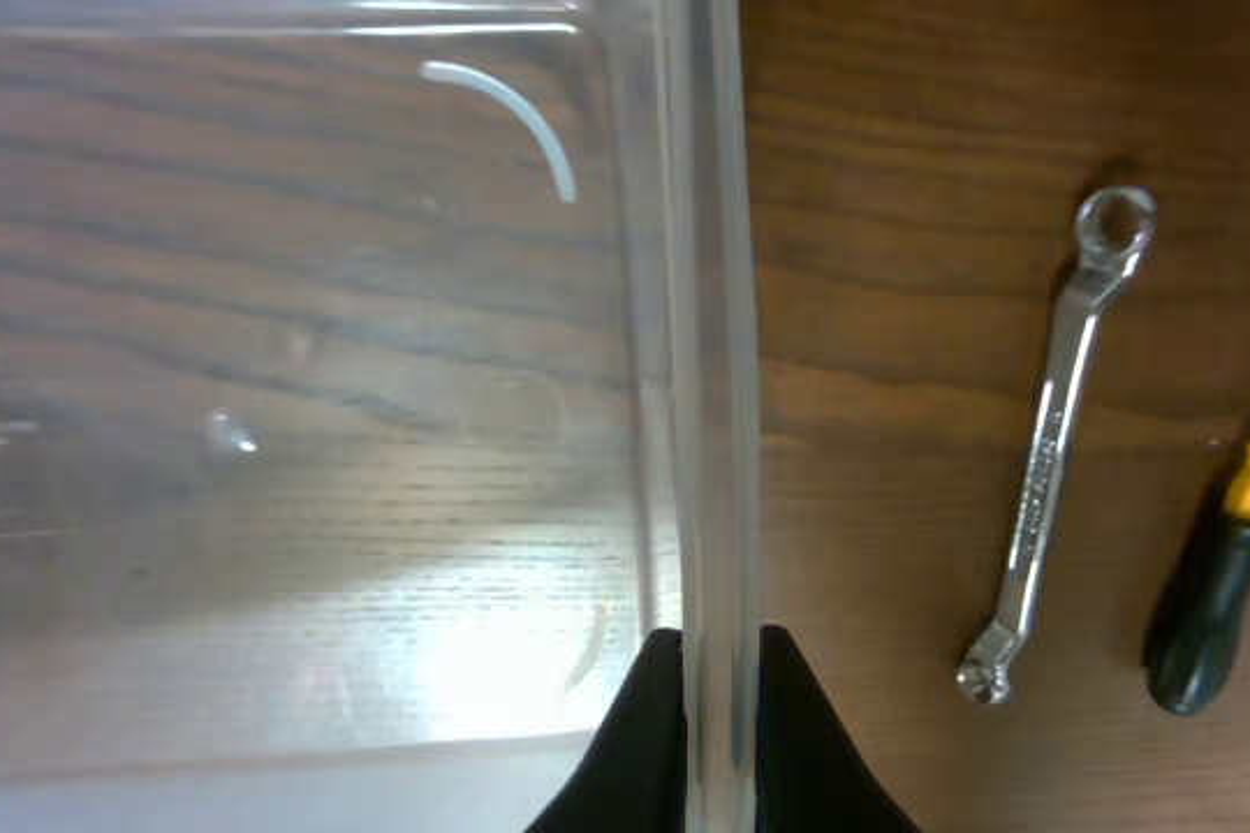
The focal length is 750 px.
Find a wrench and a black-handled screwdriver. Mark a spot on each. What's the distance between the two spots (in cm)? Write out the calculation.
Wrench: at (1107, 257), depth: about 20.0 cm
Black-handled screwdriver: at (1204, 602), depth: about 23.9 cm
Difference in the image plane: about 11.5 cm
Depth difference = 23.9 - 20.0 = 3.9 cm
Total distance = sqrt(difference in the image plane^2 + depth difference^2) = sqrt(11.5^2 + 3.9^2) = 12.1 cm
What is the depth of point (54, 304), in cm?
16.7
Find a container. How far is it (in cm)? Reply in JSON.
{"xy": [366, 408], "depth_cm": 18.7}
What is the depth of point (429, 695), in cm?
22.3
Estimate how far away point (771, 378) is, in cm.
20.2
